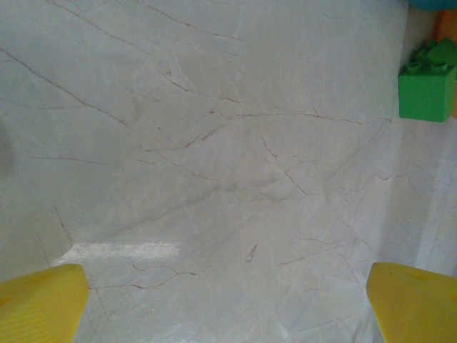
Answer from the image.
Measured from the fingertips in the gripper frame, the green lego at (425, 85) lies 14.6 centimetres to the right, 4.1 centimetres up and 14.1 centimetres forward.
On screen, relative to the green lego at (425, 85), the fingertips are lower.
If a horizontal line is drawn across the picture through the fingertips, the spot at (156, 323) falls below it.
